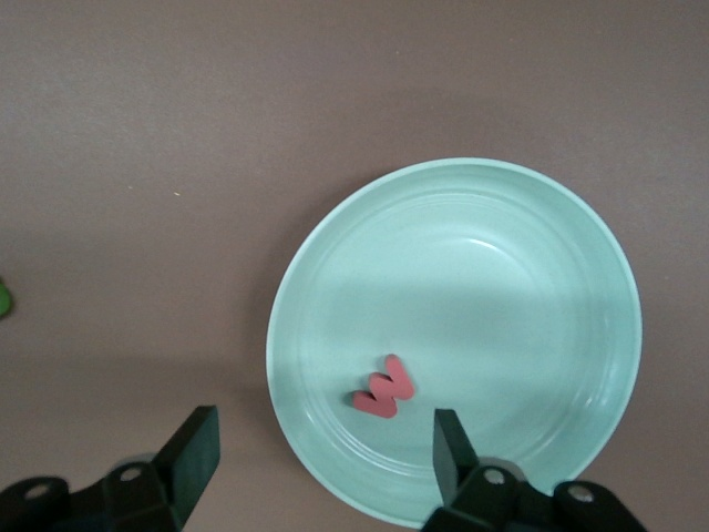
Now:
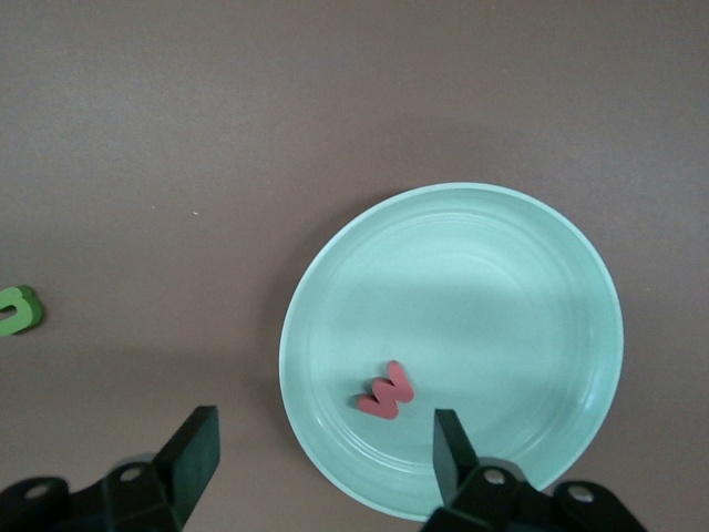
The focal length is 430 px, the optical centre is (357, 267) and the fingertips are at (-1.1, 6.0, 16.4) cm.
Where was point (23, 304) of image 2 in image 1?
out of view
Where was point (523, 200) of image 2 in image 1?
[534, 178]
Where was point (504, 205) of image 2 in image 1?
[513, 185]
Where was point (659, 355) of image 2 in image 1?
[678, 353]
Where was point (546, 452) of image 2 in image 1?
[554, 457]
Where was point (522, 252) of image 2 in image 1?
[532, 237]
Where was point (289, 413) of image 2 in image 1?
[278, 411]
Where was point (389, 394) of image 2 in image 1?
[387, 390]
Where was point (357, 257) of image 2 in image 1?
[352, 241]
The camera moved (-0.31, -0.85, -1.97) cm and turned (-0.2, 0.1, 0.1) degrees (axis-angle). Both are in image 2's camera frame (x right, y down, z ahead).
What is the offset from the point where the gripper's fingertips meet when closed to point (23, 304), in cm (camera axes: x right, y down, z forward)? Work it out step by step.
Same point in image 1: out of view, so can't triangulate
Depth ≈ 23.4 cm
Right of the camera ≈ -18.4 cm
Down from the camera ≈ 2.0 cm
Offset = (right, down, depth) - fingertips = (-18.4, 2.0, 23.4) - (-1.1, 6.0, 16.4) = (-17.3, -4.0, 7.0) cm
Is that point where the fingertips would close? no
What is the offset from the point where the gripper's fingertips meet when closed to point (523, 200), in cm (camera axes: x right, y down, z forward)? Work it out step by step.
Same point in image 1: (534, 178)
Lens distortion: small
Without the rotation = (534, 178) rotated by (0.2, -0.1, -0.1) degrees = (533, 176)
Parallax in y = 176 - 200 = -24 px
Pixels from centre = 176 - 267 = -91 px
Depth = (focal length * move down - pixels from centre * move ahead) / parallax = (430 * (-0.85) - (-91) * (-1.97)) / (-24) = (-365.5 - 179.27) / (-24) = -544.77 / (-24) = 22.7 cm
Right of the camera = (x - centre x) * depth / focal length = (523 - 357) * 22.7 / 430 = 8.8 cm
Down from the camera = (y - centre y) * depth / focal length = (200 - 267) * 22.7 / 430 = -3.5 cm
Offset = (right, down, depth) - fingertips = (8.8, -3.5, 22.7) - (-1.1, 6.0, 16.4) = (9.9, -9.5, 6.3) cm
Is that point where the fingertips would close? no
